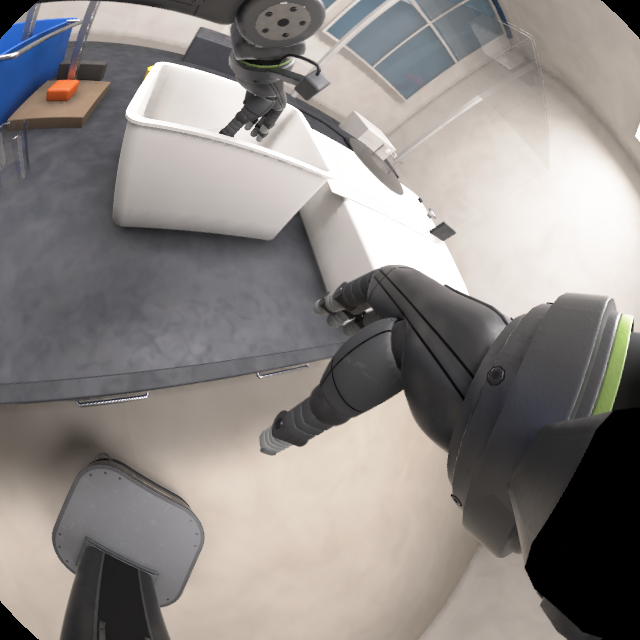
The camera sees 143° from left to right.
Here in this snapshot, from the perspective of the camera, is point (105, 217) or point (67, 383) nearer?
point (67, 383)

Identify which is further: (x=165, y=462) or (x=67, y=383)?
(x=165, y=462)

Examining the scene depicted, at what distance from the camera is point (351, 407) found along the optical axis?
8.5cm

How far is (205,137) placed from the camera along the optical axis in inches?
8.31

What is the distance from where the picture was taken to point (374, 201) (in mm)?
540

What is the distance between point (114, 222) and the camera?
27.5cm

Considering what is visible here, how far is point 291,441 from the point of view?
107 mm

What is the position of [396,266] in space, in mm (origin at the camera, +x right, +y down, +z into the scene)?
(33, -23, 107)

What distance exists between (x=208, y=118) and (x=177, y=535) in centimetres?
107.7

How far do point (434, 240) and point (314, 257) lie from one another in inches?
18.59

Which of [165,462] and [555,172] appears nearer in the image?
[165,462]

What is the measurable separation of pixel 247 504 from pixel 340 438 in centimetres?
64.6

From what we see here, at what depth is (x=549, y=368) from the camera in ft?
0.09

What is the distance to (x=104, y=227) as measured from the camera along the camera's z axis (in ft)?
0.86

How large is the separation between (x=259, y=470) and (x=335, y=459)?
459 mm

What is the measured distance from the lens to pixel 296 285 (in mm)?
468

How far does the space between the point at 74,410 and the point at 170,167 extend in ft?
3.18

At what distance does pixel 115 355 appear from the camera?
0.763ft

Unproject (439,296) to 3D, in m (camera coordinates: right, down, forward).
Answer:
(0.036, -0.007, 0.072)

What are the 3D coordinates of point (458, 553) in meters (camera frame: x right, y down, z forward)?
(1.445, 2.436, 1.597)

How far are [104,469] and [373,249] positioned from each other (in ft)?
2.95

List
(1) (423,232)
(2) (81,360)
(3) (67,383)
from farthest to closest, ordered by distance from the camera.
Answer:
(1) (423,232)
(2) (81,360)
(3) (67,383)

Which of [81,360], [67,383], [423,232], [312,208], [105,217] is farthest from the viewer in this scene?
[423,232]
